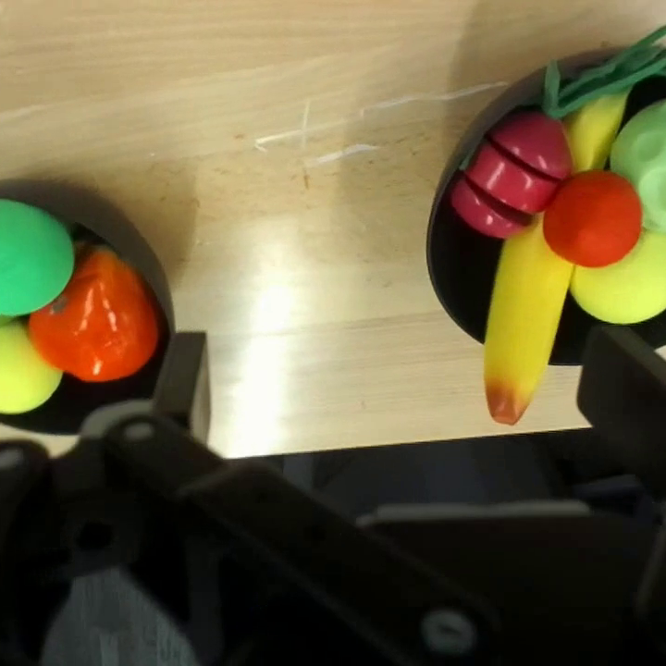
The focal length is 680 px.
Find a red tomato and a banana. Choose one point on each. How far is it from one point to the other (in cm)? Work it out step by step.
Red tomato: pixel (594, 220), depth: about 31.1 cm
Banana: pixel (527, 304), depth: about 34.3 cm
Gap in the image plane: about 4.2 cm
Depth gap = 34.3 - 31.1 = 3.2 cm
Total distance = sqrt(gap in the image plane^2 + depth gap^2) = sqrt(4.2^2 + 3.2^2) = 5.3 cm
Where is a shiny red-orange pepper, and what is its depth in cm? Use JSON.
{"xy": [99, 320], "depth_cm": 38.1}
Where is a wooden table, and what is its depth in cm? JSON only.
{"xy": [298, 223], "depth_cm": 41.5}
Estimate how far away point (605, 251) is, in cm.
31.6
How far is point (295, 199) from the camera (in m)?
0.406
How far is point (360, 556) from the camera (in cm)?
7.8
